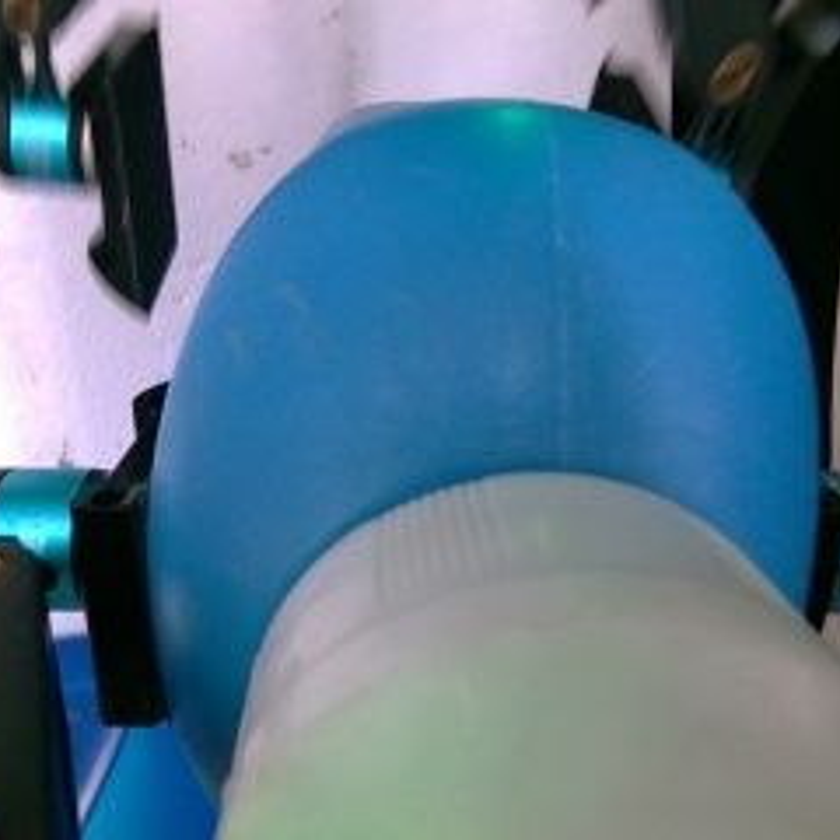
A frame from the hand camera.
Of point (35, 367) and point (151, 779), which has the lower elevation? Point (35, 367)
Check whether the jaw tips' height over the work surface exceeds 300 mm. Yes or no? No
